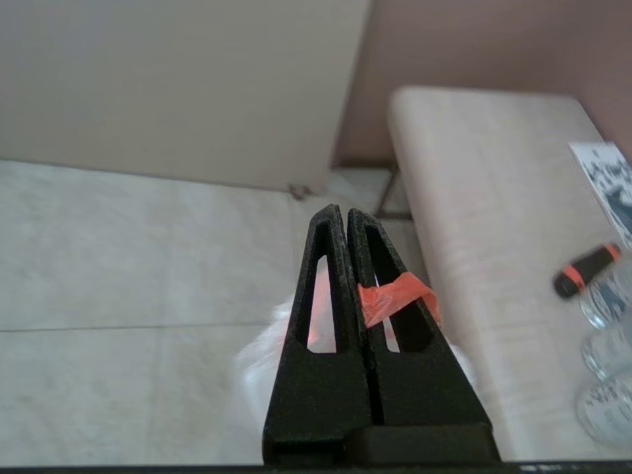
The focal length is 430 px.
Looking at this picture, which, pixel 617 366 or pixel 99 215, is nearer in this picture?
pixel 617 366

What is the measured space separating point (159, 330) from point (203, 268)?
170 millimetres

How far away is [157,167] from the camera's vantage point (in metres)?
1.100

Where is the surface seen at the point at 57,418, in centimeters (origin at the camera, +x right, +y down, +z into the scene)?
(-48.7, 34.2, 78.8)

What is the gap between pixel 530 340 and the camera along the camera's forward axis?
571 millimetres

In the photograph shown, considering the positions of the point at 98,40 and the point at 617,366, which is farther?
the point at 98,40

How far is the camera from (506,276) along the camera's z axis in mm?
624

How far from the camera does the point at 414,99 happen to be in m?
0.832

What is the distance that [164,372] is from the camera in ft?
2.822

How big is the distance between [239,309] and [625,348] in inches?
27.84

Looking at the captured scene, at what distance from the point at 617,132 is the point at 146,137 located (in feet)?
3.333

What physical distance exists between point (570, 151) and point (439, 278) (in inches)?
15.81

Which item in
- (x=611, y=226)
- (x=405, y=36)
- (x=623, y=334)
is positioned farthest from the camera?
(x=405, y=36)

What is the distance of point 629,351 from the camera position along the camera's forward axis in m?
0.506

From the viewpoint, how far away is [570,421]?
0.518 m

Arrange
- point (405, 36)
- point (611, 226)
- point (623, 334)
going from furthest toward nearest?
point (405, 36)
point (611, 226)
point (623, 334)

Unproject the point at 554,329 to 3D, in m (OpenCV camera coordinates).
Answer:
(0.329, 0.128, 0.584)

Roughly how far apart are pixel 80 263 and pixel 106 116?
34.9 centimetres

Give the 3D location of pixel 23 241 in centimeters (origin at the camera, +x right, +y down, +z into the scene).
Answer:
(-67.2, 1.2, 96.2)

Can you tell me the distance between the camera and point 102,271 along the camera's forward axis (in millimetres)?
955

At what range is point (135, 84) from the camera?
3.013 feet

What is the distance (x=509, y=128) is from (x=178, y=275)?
77.1cm

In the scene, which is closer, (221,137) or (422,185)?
(422,185)
